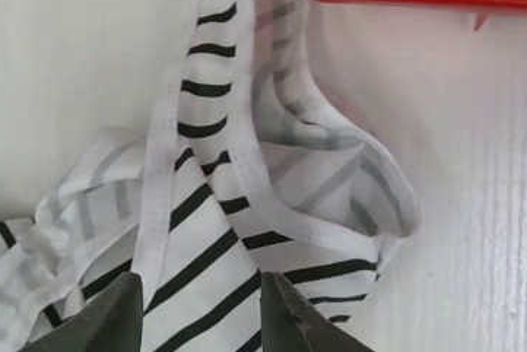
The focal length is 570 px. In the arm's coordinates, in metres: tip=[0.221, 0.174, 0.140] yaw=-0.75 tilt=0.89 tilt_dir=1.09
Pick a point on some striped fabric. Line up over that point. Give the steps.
Striped fabric: at (251, 178)
Where the gripper would land: (261, 253)
Error right in the image ≈ -0.003 m
Error up in the image ≈ 0.028 m
Image right, in the arm's axes = (cos(yaw), sin(yaw)) = (cos(-0.75), sin(-0.75)) = (0.732, -0.682)
Image up, in the arm's axes = (-sin(yaw), cos(yaw)) = (0.682, 0.732)
Move = error right · image right + error up · image up = -0.003 · (0.732, -0.682) + 0.028 · (0.682, 0.732) = (0.017, 0.023) m
New position = tip + move = (0.221, 0.174) + (0.017, 0.023) = (0.238, 0.197) m
Distance to move = √(0.017² + 0.023²) = 0.029 m
Lined up before moving (within 0.02 m)? 0.029 ≥ 0.02, so no
